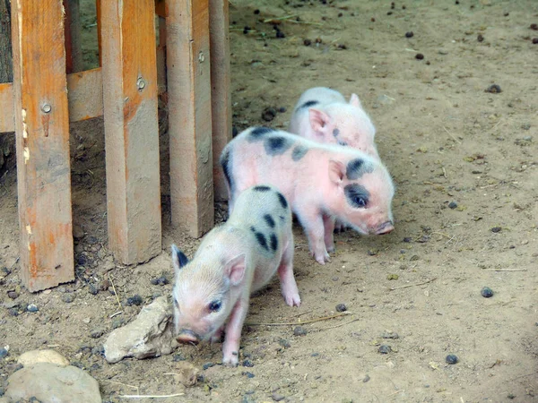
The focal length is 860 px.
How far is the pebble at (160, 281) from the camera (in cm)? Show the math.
Opposite edges: (151, 283), (168, 279)
True span ≈ 11.4 cm
Apparent span = √((168 - 151)² + (283 - 279)²) = 17 px
Depth = focal length · true span / apparent span = 860 · 11.4 / 17 = 576.7 cm
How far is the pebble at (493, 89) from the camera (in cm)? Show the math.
Opposite edges: (485, 89), (502, 90)
True span ≈ 16.4 cm
Apparent span = √((502 - 485)² + (90 - 89)²) = 17 px
Depth = focal length · true span / apparent span = 860 · 16.4 / 17 = 829.6 cm
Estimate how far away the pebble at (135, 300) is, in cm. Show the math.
Opposite edges: (126, 300), (143, 300)
True span ≈ 10.4 cm
Apparent span = 143 - 126 = 17 px
Depth = focal length · true span / apparent span = 860 · 10.4 / 17 = 526.1 cm
